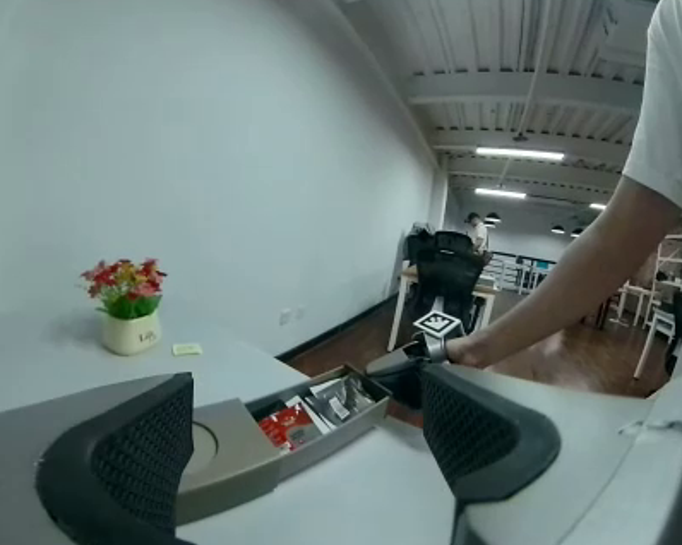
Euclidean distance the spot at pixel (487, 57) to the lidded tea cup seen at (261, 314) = Lidded tea cup not visible
